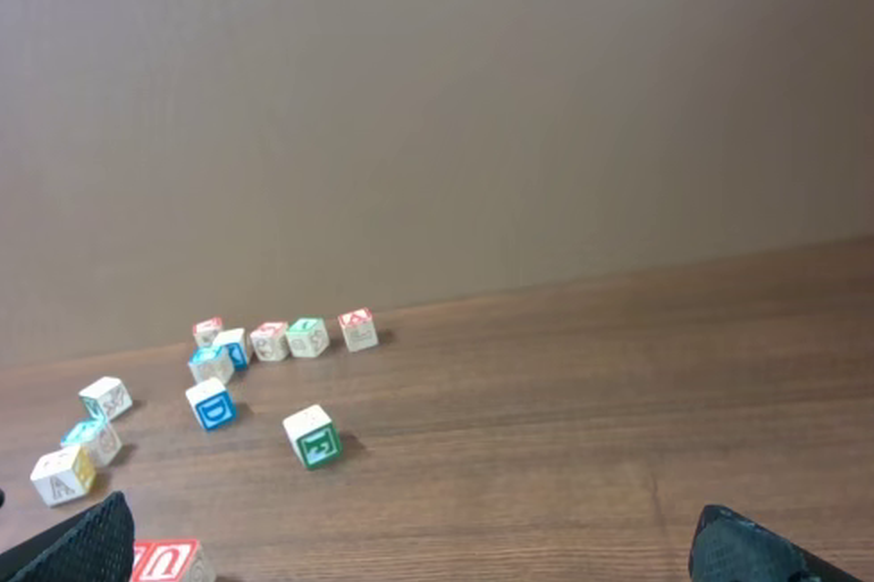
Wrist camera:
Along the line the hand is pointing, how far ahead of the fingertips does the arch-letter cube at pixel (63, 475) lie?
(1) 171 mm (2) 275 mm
2

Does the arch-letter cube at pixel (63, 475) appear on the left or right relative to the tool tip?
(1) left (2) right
1

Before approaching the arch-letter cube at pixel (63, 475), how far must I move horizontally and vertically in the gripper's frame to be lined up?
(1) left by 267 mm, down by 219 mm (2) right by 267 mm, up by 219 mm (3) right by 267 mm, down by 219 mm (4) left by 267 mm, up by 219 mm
1

